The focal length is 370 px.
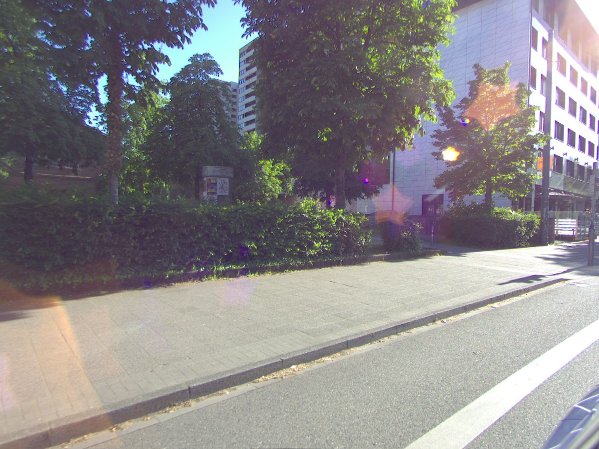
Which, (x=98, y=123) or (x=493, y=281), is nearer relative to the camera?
(x=98, y=123)

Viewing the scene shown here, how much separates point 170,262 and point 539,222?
22234 millimetres

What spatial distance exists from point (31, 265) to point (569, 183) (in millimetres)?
44069

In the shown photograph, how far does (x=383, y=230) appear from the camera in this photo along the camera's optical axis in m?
13.1

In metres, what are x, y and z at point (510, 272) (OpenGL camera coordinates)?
(5.43, -1.18, -9.78)

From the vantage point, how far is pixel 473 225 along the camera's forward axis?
60.3 feet

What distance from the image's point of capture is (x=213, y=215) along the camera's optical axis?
8052 mm

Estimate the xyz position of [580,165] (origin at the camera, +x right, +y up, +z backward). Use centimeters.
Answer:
(2905, 591, -3947)

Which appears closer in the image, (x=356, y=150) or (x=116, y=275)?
(x=116, y=275)

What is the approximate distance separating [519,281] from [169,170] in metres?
15.8

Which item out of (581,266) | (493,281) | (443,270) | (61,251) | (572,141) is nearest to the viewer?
(61,251)

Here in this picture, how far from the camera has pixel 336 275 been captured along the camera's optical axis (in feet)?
27.5

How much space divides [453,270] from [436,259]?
2088mm

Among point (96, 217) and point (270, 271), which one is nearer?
point (96, 217)

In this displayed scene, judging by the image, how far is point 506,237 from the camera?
1929 cm

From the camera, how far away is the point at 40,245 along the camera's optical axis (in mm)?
5948

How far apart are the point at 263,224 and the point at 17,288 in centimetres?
484

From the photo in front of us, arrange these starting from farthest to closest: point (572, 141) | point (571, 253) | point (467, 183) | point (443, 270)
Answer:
point (572, 141)
point (467, 183)
point (571, 253)
point (443, 270)

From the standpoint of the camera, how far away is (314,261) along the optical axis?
9.61 metres

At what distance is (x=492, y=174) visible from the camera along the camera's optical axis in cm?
1996

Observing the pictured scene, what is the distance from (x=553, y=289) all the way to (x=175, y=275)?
315 inches

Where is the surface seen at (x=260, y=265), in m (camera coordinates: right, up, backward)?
(-0.90, -0.91, -8.45)

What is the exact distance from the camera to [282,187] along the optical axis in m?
42.8
